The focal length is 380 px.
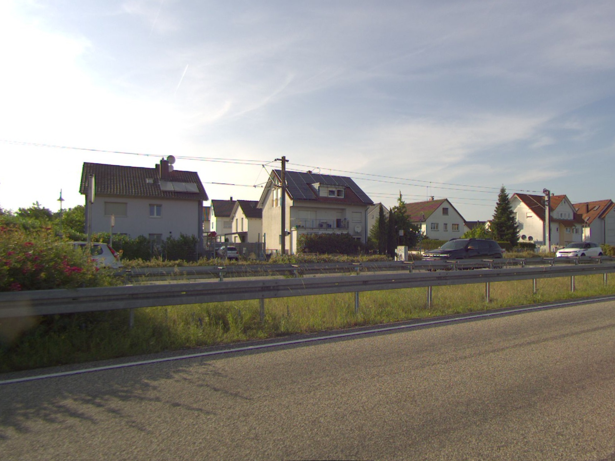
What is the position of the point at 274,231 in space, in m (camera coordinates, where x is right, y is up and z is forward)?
(-4.19, -0.07, 49.44)

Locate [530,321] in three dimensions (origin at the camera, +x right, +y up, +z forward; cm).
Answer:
(397, -156, 650)

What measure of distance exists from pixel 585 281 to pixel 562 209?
74.1m

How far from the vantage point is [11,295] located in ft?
15.6

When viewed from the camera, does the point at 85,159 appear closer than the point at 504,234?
Yes

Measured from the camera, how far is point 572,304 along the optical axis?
26.6 ft

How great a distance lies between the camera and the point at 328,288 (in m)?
6.83

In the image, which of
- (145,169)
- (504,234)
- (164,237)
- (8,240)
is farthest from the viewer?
(504,234)

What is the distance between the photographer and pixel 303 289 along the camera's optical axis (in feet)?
21.6

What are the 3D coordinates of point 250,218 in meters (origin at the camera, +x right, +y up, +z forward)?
(-8.95, 1.85, 59.99)

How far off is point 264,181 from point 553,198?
5762 cm

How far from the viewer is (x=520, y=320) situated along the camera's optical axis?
6.62 meters

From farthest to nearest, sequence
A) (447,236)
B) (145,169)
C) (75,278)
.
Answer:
(447,236), (145,169), (75,278)

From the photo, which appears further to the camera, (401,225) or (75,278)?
(401,225)

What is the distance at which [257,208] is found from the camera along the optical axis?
61832 millimetres

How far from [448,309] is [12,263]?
7151mm

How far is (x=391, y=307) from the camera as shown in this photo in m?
7.79

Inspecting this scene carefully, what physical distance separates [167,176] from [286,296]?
123 ft

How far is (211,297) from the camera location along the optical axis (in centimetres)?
582

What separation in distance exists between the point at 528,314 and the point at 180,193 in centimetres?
3652

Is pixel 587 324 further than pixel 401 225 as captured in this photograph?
No

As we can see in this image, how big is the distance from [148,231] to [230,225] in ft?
132

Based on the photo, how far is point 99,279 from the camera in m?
5.61
